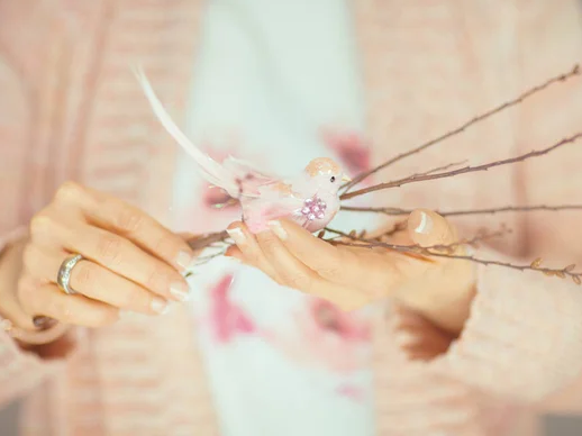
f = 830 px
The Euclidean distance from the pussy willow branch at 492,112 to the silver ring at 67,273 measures 26.8 centimeters.
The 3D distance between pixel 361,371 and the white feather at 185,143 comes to 30.7 centimeters.
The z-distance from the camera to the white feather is 43.5 centimeters.
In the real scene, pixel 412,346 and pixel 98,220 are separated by 23.3 centimeters, point to point.
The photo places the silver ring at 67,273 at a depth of 50.5 centimeters.
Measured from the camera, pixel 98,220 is 51.6 centimeters away.
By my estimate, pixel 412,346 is 58.1 centimeters from the camera.
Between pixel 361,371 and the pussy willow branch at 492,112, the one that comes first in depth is the pussy willow branch at 492,112.
